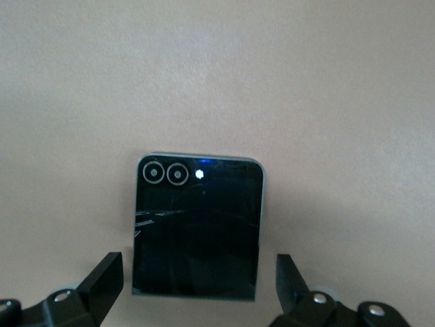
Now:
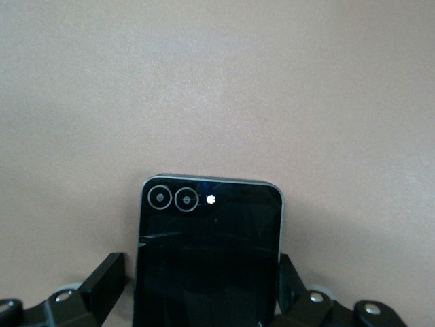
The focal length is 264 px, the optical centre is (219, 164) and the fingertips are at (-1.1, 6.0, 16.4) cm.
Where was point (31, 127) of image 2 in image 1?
[32, 111]
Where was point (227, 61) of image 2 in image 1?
[211, 46]
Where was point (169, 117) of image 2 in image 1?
[159, 99]
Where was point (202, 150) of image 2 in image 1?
[190, 130]
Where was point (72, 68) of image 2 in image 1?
[67, 55]
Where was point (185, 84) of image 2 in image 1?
[173, 69]
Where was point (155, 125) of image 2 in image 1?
[146, 107]
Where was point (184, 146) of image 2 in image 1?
[174, 126]
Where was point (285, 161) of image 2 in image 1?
[266, 137]
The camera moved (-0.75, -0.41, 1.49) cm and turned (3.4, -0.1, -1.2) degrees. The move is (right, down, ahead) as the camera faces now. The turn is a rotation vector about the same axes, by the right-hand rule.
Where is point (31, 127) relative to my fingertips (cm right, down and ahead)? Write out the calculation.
Match in image 1: (32, 111)
Lens distortion: small
Without the rotation = (32, 111) rotated by (-3.4, 0.1, 1.2) degrees = (36, 123)
Shift in x = 36 - 31 = 5 px, too small to triangulate
Depth ≈ 14.7 cm
Right of the camera = (x - centre x) · depth / focal length = (31 - 219) · 14.7 / 264 = -10.5 cm
Down from the camera = (y - centre y) · depth / focal length = (127 - 164) · 14.7 / 264 = -2.1 cm
From the fingertips = (right, down, depth) - fingertips = (-10.5, -2.1, 14.7) - (-1.1, 6.0, 16.4) = (-9.4, -8.1, -1.7) cm
Would the fingertips close on that exact spot? no
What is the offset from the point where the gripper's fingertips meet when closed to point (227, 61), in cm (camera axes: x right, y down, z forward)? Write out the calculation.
Match in image 1: (211, 46)
Lens distortion: small
Without the rotation = (211, 46) rotated by (-3.4, 0.1, 1.2) degrees = (214, 64)
Shift in x = 214 - 227 = -13 px
Pixels from centre = 214 - 219 = -5 px
Depth = (focal length · move right - pixels from centre · move ahead) / shift = (264 · (-0.75) - (-5) · 1.49) / (-13) = (-198 - (-7.45)) / (-13) = -190.55 / (-13) = 14.7 cm
Right of the camera = (x - centre x) · depth / focal length = (227 - 219) · 14.7 / 264 = 0.4 cm
Down from the camera = (y - centre y) · depth / focal length = (61 - 164) · 14.7 / 264 = -5.7 cm
From the fingertips = (right, down, depth) - fingertips = (0.4, -5.7, 14.7) - (-1.1, 6.0, 16.4) = (1.5, -11.7, -1.7) cm
Would the fingertips close on that exact spot? no
